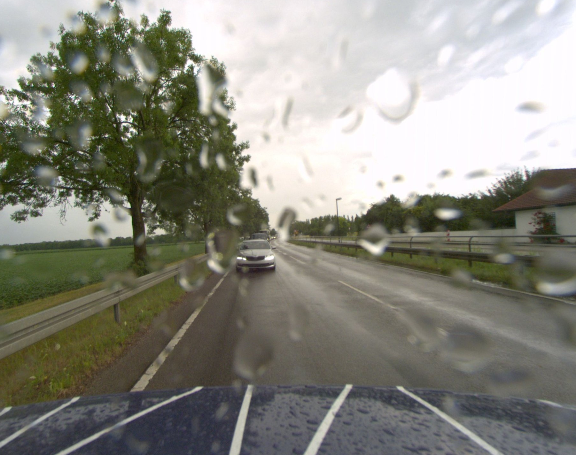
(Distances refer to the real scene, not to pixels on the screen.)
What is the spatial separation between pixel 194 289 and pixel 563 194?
28307 millimetres

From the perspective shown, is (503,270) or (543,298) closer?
(543,298)

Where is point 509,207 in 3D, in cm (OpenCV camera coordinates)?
(1833, -158, 2725)

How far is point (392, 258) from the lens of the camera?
17517mm

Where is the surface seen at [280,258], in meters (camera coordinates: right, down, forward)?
(-0.66, 2.23, 20.30)

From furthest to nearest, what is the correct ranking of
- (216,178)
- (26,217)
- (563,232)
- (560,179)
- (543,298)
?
(560,179) → (563,232) → (216,178) → (26,217) → (543,298)

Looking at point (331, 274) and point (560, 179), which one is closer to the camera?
point (331, 274)

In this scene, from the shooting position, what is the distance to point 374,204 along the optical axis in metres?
53.8

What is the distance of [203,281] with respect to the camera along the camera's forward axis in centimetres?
1027

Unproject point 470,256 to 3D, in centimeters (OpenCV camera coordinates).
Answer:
(634, 105, 1126)

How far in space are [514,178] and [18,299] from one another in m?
41.3

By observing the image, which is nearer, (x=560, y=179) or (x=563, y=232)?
(x=563, y=232)

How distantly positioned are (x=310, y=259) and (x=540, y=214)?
18507 mm

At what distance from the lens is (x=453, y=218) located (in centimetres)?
3152

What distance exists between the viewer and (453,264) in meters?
13.4

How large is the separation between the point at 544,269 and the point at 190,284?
9.86 m

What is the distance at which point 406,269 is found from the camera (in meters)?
14.2

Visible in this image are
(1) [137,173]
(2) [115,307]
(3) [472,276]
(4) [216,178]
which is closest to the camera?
(2) [115,307]

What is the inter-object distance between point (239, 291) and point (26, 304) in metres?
11.6

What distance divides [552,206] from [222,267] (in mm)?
23585

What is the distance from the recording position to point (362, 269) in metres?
13.7

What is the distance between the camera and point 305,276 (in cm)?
1162

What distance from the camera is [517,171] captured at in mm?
32437
